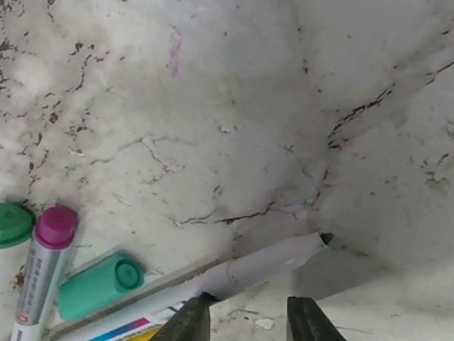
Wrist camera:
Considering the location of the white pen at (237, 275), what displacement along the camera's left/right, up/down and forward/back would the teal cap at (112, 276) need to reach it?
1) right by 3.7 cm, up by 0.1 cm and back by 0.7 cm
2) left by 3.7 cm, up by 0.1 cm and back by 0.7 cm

1

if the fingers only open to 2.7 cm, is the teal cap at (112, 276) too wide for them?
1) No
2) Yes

1

